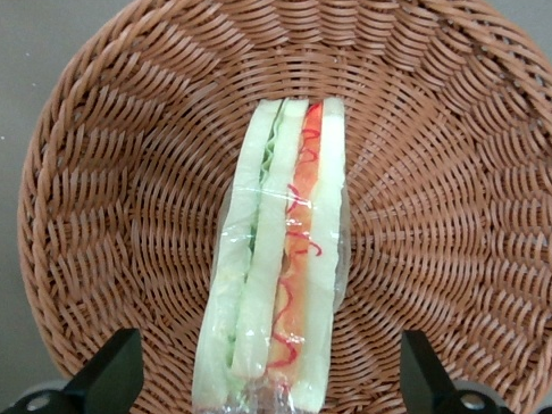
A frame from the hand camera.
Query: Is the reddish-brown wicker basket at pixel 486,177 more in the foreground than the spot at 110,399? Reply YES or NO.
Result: NO
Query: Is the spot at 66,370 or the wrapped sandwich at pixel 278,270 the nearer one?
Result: The wrapped sandwich at pixel 278,270
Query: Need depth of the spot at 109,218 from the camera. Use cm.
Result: Around 26 cm
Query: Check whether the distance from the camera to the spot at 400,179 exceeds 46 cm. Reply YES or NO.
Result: NO
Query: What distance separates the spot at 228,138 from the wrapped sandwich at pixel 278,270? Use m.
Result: Around 0.10 m
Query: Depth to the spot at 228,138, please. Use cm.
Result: Around 25 cm
